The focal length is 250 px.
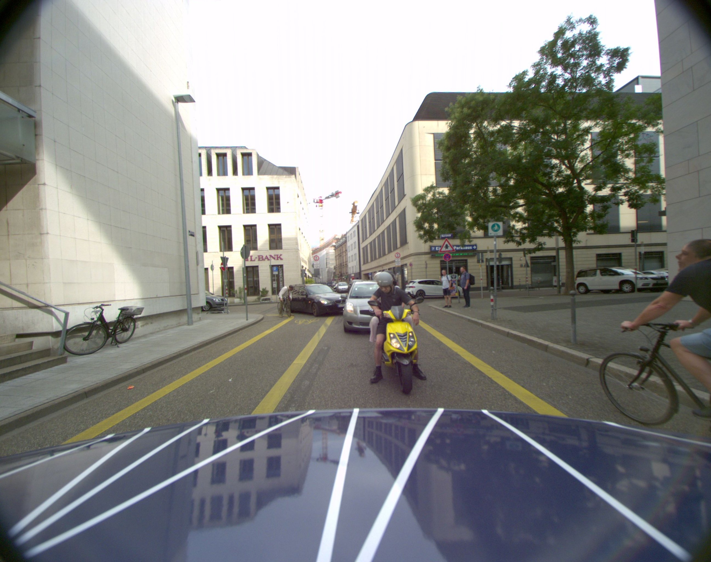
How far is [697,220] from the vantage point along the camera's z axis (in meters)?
8.03

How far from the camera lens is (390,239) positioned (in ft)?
121

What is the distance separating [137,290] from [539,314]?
1290cm

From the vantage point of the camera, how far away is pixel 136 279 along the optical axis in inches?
291

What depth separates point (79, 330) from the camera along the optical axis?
568 centimetres

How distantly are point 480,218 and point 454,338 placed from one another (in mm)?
10613

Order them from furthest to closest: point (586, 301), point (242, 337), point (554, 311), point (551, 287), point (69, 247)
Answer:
point (551, 287)
point (586, 301)
point (554, 311)
point (242, 337)
point (69, 247)

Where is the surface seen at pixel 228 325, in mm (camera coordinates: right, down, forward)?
(-5240, 1687, 10174)

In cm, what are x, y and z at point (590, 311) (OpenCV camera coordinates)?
(798, 95, 852)

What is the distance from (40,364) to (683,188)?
59.0 ft

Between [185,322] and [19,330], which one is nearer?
[19,330]

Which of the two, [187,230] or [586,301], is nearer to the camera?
[187,230]

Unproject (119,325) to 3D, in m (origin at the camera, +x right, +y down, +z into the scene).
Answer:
(-6.20, 1.09, 6.52)

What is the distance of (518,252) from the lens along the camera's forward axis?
87.0 ft

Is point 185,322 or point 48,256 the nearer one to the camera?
point 48,256

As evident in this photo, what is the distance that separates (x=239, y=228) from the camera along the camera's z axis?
24.4m

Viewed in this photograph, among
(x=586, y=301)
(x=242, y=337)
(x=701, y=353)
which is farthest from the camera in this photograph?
(x=586, y=301)

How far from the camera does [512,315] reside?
350 inches

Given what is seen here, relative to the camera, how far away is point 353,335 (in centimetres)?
750

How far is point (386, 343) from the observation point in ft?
11.3

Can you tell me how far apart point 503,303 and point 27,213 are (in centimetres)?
1592

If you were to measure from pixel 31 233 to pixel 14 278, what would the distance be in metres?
0.98

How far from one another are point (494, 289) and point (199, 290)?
24.7 meters
